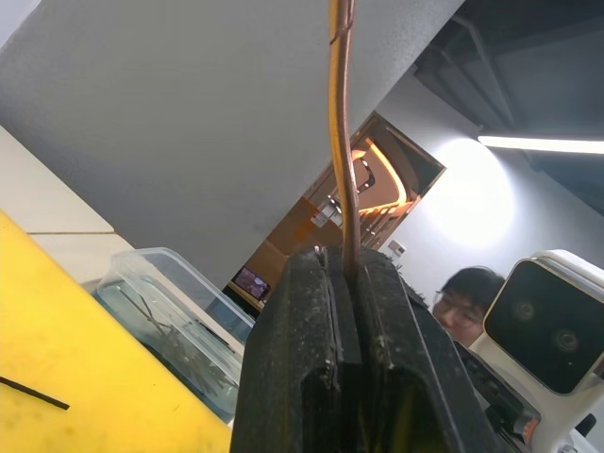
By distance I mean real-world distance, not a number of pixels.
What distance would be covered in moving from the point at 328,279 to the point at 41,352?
260 mm

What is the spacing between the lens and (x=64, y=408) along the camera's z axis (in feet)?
0.729

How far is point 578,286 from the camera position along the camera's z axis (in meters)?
0.150

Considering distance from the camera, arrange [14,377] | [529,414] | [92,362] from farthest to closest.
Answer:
[92,362], [14,377], [529,414]

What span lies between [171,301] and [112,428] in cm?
15.3

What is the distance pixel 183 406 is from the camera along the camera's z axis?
29.8 cm

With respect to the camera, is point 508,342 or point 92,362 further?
point 92,362

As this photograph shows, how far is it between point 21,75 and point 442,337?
2.754 feet

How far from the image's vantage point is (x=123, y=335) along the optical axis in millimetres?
318

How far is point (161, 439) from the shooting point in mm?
255

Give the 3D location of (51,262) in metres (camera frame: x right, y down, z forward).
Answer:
(-0.226, 0.032, 0.332)

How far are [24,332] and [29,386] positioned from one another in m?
0.045

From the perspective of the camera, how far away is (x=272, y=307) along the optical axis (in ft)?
0.221

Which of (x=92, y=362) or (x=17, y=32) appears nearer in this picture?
(x=92, y=362)

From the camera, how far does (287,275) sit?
7.1cm

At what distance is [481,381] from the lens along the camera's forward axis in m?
0.157

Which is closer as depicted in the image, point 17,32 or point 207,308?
point 207,308

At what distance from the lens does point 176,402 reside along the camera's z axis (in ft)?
0.971

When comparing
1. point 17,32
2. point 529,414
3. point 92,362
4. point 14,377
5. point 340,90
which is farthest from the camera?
point 17,32

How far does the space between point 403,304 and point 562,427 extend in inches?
5.54

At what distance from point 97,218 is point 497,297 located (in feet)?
1.847

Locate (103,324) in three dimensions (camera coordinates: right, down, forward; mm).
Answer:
(-168, 81, 312)

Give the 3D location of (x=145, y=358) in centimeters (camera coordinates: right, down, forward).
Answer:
(-13.4, 11.1, 31.6)
